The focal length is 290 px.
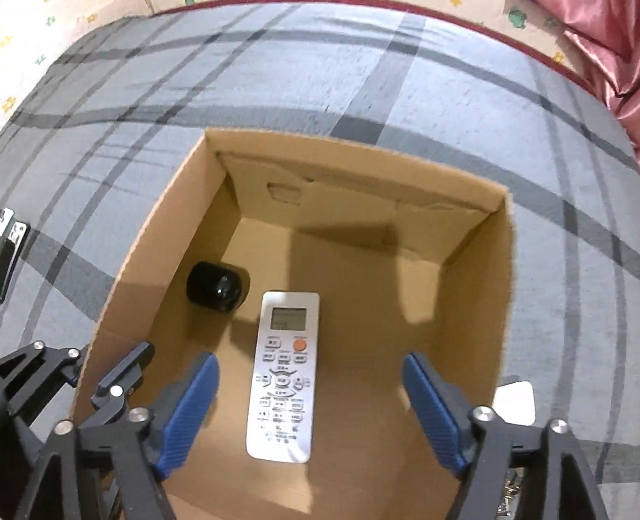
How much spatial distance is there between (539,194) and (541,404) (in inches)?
10.05

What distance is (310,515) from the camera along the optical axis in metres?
0.165

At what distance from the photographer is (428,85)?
1.255 feet

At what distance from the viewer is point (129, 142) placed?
362mm

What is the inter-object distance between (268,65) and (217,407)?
513 mm

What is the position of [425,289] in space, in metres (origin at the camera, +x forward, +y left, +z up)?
(0.244, -0.093, -0.025)

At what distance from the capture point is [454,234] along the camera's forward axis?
0.207 m

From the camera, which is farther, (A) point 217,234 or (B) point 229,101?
(B) point 229,101

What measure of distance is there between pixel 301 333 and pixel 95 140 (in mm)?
508

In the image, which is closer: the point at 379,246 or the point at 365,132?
the point at 379,246

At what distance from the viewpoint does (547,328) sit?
0.724 ft

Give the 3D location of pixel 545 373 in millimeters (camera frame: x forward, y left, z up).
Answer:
(202, -221, -105)

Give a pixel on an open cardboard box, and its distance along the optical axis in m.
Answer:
[147,253], 0.162 m

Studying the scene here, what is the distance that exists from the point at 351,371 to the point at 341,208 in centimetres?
13.0

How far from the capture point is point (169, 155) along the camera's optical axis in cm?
34.0

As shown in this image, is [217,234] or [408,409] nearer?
[408,409]

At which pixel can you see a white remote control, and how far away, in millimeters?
(284, 375), 201 millimeters

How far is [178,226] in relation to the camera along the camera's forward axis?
0.184m

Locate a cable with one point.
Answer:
(0, 258)

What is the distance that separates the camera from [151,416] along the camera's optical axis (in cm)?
6.5
